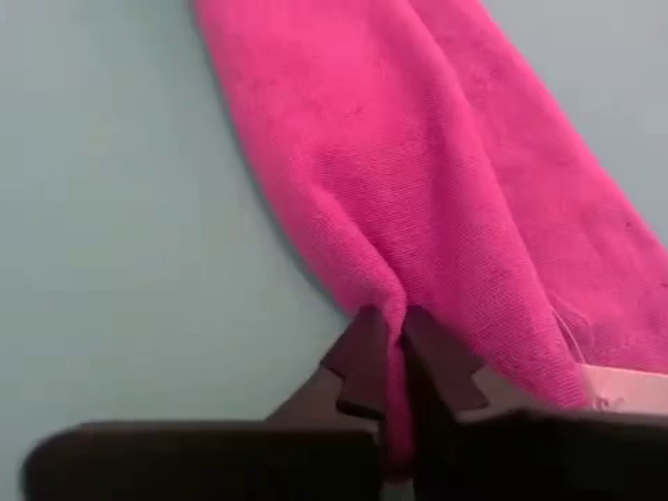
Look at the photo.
Please verify whether the lens is less than 6 cm from the white tag at (640, 394).
Answer:
no
Give me the depth of the point at (376, 213). [centimeters]
Answer:
about 13.3 cm
Work out whether the point at (437, 241) or the point at (498, 404) is the more distant one.
Answer:
the point at (437, 241)
What's the range from the camera to the point at (266, 56)? [centimeters]
Answer:
about 14.8 cm
Of the point at (366, 324) and the point at (639, 302), which sits deeper in the scene?
Answer:
the point at (639, 302)
Tell me how far into the scene the point at (301, 118) sits, measured from the camera. [centimeters]
Answer:
about 14.2 cm
So how far is the point at (498, 404) from the white tag at (640, 394)? [centimeters]
Answer:
about 8.6 cm
